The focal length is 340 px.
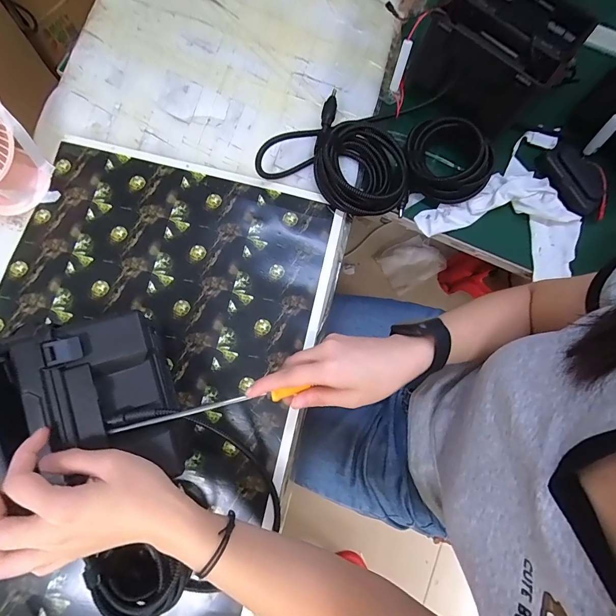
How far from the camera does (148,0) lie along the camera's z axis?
0.492m

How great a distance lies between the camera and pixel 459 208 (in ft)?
1.510

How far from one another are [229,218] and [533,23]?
48.8cm

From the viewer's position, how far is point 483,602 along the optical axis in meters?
0.227

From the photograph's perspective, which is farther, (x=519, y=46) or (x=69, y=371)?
(x=519, y=46)

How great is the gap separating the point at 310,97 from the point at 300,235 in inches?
7.95

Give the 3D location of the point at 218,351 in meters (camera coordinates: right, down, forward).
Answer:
(-0.109, 0.053, 0.411)

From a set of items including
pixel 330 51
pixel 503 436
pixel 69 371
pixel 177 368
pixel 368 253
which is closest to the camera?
pixel 503 436

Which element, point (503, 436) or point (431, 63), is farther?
point (431, 63)

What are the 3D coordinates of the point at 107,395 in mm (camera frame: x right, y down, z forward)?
(-184, 81, 310)

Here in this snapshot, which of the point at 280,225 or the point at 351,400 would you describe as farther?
the point at 280,225

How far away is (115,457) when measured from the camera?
27.3 cm

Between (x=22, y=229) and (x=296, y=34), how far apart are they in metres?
0.458

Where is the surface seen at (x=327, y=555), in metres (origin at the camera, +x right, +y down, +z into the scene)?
(0.019, 0.249, 0.339)

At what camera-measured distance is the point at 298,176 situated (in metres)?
0.455

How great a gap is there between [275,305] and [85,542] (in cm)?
27.9

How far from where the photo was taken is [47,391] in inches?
11.36

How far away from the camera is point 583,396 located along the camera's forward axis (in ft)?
0.739

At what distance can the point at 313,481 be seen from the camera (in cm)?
54.7

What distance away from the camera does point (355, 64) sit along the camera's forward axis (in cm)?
48.1

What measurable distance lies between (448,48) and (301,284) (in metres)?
0.346

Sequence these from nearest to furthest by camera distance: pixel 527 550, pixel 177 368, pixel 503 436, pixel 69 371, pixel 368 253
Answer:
1. pixel 527 550
2. pixel 503 436
3. pixel 69 371
4. pixel 177 368
5. pixel 368 253

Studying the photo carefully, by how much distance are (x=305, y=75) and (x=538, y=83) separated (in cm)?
29.4
